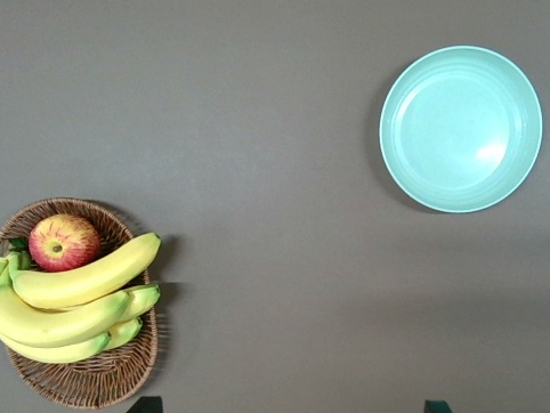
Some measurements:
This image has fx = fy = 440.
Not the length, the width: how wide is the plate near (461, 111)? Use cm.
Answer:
19.5
